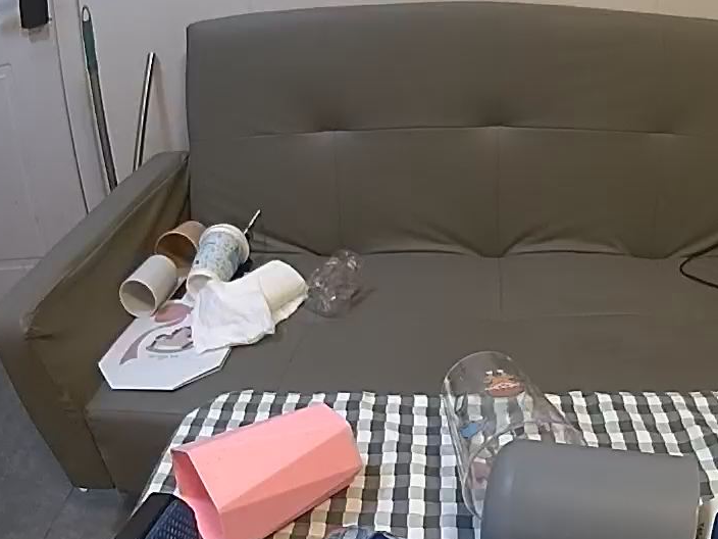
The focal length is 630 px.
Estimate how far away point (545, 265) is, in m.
1.081
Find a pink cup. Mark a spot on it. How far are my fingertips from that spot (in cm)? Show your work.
Where the fingertips would meet: pixel (452, 487), depth ≈ 13.1 cm
Pink cup: pixel (247, 482), depth ≈ 30.3 cm
Ahead = object depth - fingertip depth = 30.3 - 13.1 = 17.2 cm
Right of the fingertips ≈ -10.5 cm
Down from the fingertips ≈ 4.6 cm
Total distance = sqrt(ahead^2 + right^2 + down^2) = sqrt(17.2^2 + (-10.5)^2 + 4.6^2) = 20.7 cm
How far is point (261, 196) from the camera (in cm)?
111.7
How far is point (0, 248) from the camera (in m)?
1.343
